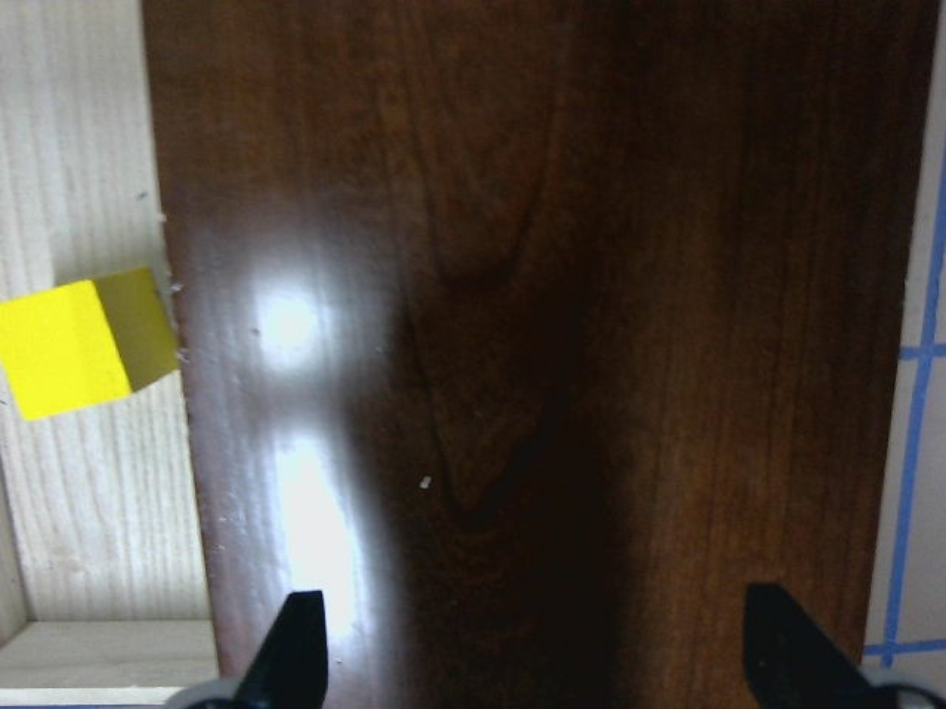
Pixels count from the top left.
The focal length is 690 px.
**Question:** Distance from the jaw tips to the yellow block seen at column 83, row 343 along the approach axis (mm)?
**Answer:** That'd be 121 millimeters.

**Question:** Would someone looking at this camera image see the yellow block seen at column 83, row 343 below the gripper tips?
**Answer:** No.

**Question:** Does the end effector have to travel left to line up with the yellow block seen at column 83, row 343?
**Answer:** yes

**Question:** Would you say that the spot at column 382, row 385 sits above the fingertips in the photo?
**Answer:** Yes.

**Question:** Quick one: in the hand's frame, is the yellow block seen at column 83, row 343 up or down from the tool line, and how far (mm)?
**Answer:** Move 50 millimeters up.

